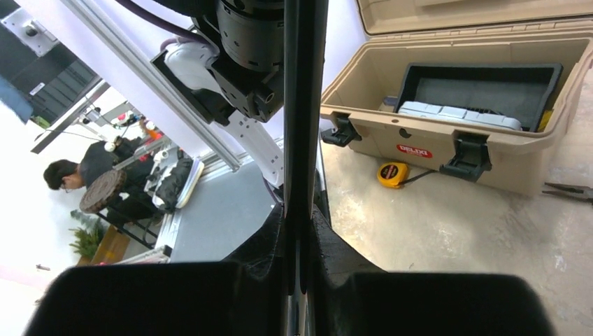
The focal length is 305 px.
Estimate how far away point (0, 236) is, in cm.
212.2
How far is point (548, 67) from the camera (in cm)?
50.0
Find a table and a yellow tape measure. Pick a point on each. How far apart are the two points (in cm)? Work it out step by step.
Table: pixel (454, 238), depth ≈ 53.3 cm
Yellow tape measure: pixel (394, 173), depth ≈ 66.1 cm
Gap across the image ≈ 13.3 cm
Depth gap = 66.1 - 53.3 = 12.8 cm
Distance = √(gap across the image² + depth gap²) = √(13.3² + 12.8²) = 18.5 cm
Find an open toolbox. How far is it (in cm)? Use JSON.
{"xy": [433, 136], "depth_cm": 48.6}
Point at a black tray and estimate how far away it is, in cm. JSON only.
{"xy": [482, 88], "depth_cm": 60.4}
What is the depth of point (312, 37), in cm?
7.3
